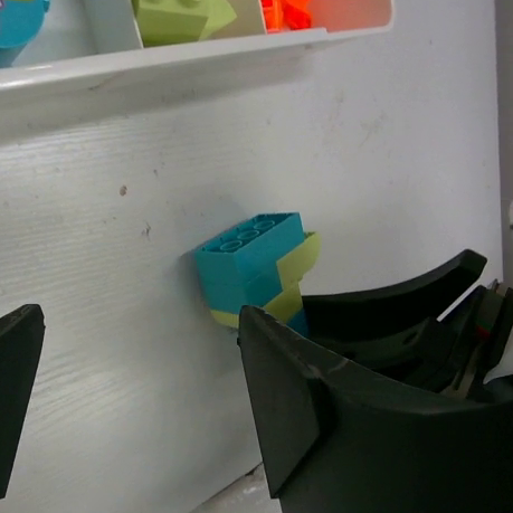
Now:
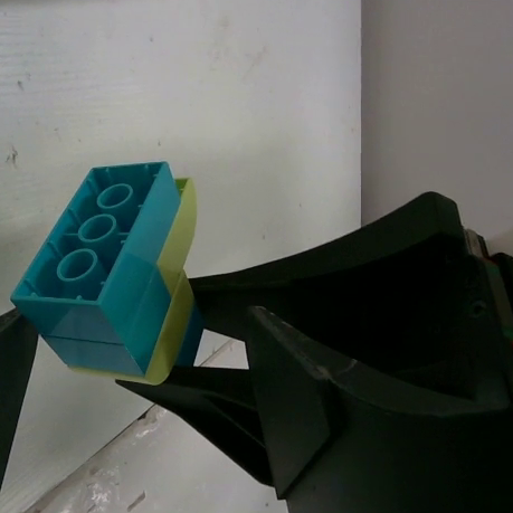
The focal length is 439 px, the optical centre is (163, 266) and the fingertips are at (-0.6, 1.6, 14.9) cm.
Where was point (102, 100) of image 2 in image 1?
[223, 178]
